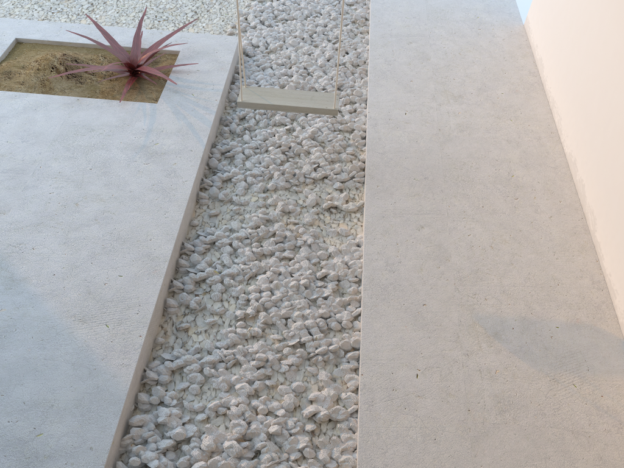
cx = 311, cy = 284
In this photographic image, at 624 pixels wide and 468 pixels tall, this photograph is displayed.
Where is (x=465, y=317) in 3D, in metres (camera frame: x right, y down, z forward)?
(0.64, 0.13, 2.24)

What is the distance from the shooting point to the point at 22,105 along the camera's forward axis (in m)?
2.90

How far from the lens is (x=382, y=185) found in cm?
271

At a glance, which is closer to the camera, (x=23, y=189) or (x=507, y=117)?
(x=23, y=189)

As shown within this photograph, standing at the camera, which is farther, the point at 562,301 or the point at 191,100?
the point at 191,100

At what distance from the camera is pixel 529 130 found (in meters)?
3.04

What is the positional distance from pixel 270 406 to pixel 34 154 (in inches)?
69.7

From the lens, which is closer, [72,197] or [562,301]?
[562,301]

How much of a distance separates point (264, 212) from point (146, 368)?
37.4 inches

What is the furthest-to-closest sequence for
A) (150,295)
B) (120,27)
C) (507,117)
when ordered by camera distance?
(120,27) > (507,117) > (150,295)

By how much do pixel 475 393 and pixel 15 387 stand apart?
65.9 inches

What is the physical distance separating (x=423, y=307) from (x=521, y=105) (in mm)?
1663

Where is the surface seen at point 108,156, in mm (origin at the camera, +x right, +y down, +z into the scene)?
(-1011, -636, 2676)

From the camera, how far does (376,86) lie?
3.24 metres

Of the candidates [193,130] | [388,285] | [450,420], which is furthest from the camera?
[193,130]

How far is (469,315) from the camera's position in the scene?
2.25m

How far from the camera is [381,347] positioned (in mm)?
2140

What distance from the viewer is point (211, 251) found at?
2.47m

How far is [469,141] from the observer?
116 inches

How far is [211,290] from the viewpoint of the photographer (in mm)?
2341

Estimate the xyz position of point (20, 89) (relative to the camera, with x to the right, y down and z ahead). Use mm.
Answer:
(-1619, -1086, 2988)

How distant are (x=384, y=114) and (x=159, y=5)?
78.0 inches

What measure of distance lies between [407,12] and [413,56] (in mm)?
581
